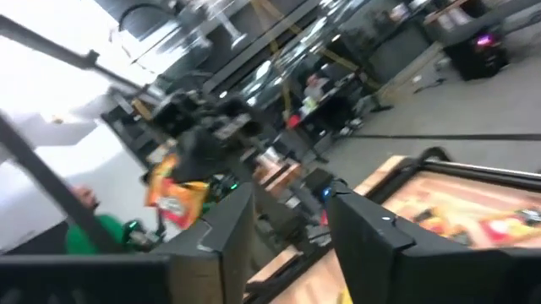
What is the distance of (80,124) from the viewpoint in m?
3.649

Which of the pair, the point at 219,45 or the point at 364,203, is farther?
the point at 219,45

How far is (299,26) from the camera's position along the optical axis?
14.618 ft

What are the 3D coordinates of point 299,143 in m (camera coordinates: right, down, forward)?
(0.509, -0.123, 4.564)

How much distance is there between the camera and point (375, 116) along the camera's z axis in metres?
4.474

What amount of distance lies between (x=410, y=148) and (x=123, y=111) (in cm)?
344.4

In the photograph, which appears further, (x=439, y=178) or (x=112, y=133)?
(x=112, y=133)

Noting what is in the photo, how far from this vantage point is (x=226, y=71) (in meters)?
4.508

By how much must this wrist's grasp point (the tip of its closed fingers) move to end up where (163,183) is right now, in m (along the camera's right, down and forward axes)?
(-0.114, 0.014, 0.162)

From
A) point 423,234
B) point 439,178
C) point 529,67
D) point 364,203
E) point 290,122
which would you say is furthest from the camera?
point 290,122

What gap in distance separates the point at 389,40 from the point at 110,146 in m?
4.552

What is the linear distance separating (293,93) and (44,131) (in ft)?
11.695

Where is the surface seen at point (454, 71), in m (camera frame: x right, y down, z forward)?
(2.521, -1.076, 3.701)

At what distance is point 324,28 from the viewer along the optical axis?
4.463m

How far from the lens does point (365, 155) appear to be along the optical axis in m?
3.443

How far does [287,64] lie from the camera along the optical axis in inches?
178.60

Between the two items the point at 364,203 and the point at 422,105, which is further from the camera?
the point at 422,105

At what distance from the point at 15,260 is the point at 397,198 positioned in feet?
2.494

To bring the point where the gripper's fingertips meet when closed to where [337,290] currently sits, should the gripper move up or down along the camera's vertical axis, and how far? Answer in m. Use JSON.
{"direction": "down", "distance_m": 0.273}

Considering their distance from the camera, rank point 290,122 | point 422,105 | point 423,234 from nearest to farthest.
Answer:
point 423,234
point 422,105
point 290,122

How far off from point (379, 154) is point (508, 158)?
1437 millimetres

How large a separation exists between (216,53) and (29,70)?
257.7cm

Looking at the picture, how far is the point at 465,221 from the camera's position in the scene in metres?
0.488

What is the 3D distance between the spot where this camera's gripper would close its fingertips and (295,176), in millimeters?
1660

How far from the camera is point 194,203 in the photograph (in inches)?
11.19

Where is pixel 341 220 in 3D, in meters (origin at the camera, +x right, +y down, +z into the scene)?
(0.024, 0.023, 0.090)

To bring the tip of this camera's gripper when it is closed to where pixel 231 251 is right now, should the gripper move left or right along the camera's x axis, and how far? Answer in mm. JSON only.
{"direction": "left", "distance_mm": 20}
